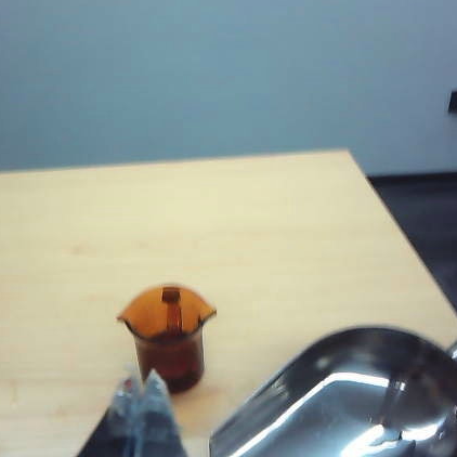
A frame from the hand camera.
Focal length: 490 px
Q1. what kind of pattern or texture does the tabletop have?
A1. pale, smooth wood look

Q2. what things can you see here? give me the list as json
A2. ["amber cup", "shiny metal scoop", "light wood table", "gripper tips", "blue-grey wall", "dark floor"]

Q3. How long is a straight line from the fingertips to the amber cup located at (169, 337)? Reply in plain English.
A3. The Euclidean distance from the gripper fingertips to the amber cup located at (169, 337) is 25.6 centimeters.

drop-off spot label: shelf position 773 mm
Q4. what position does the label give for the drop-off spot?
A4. the label gives the drop-off spot as 773 mm.

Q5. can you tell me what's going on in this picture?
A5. a gripper is reaching toward a see-through amber cup on a light wooden table, with a shiny metal scoop off to the right.

